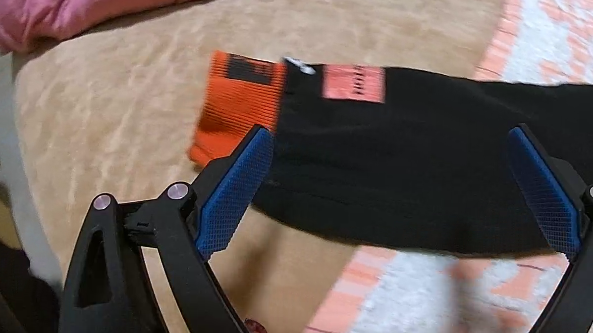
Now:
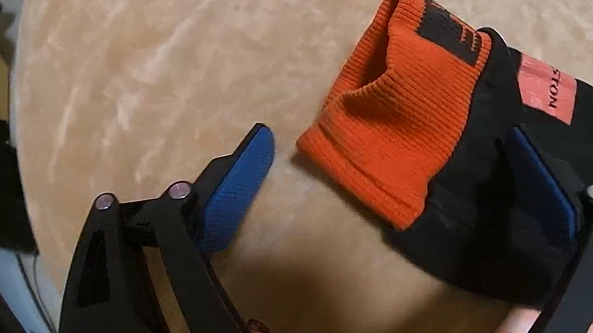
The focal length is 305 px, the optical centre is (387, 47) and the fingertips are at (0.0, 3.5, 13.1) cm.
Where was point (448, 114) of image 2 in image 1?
[257, 117]
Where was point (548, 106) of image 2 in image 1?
[354, 94]
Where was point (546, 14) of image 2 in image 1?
[375, 24]
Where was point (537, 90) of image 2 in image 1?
[343, 86]
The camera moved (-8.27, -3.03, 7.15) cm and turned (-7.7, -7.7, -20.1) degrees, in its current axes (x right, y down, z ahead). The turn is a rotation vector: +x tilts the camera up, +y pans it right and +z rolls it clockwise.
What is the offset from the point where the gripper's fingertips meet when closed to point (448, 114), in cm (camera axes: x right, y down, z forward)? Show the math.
Same point in image 1: (257, 117)
Lens distortion: too large to triangulate
Depth ≈ 10.7 cm
Right of the camera = (x − centre x) × depth ÷ focal length = (448 − 387) × 10.7 ÷ 305 = 2.1 cm
Down from the camera = (y − centre y) × depth ÷ focal length = (114 − 47) × 10.7 ÷ 305 = 2.4 cm
From the fingertips = (right, down, depth) − fingertips = (2.1, 2.4, 10.7) − (0.0, 3.5, 13.1) = (2.1, -1.1, -2.4) cm
Between the fingers? maybe
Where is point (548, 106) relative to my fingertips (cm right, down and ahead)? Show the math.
Same point in image 1: (354, 94)
Lens distortion: too large to triangulate
Depth ≈ 13.9 cm
Right of the camera ≈ 8.3 cm
Down from the camera ≈ 3.1 cm
From the fingertips = (right, down, depth) − fingertips = (8.3, 3.1, 13.9) − (0.0, 3.5, 13.1) = (8.3, -0.4, 0.8) cm
Between the fingers? no
